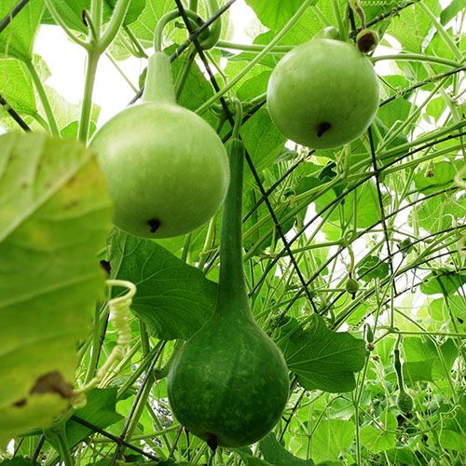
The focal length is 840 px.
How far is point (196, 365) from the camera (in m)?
0.914
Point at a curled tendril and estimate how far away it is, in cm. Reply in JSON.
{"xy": [123, 335], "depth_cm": 67.3}
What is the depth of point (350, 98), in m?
0.877
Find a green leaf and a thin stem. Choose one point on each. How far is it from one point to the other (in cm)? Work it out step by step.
Green leaf: pixel (162, 286), depth ~ 107.8 cm
Thin stem: pixel (88, 94), depth ~ 88.9 cm
Difference in the image plane ~ 22.6 cm
Depth difference = 107.8 - 88.9 = 18.9 cm
Distance = sqrt(difference in the image plane**2 + depth difference**2) = sqrt(22.6**2 + 18.9**2) = 29.5 cm
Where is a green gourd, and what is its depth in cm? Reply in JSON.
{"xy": [228, 351], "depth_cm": 91.5}
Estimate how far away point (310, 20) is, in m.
1.224
